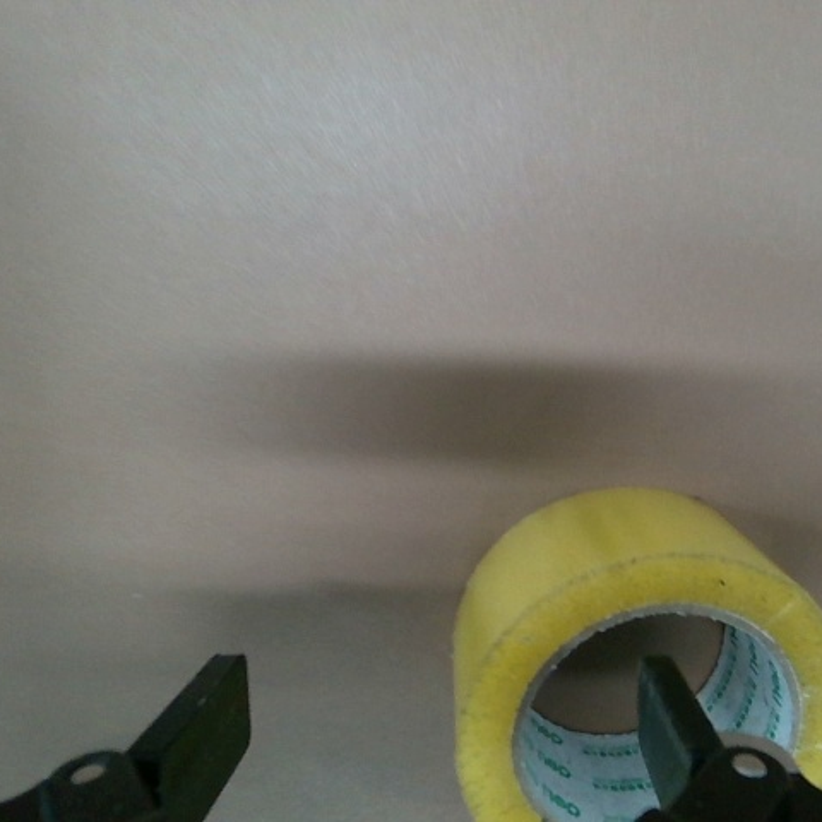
Robot: what's my move to the tape in my own frame, on all axes, in centimeters? Right by 3.6 cm / up by 2.9 cm / back by 0.6 cm
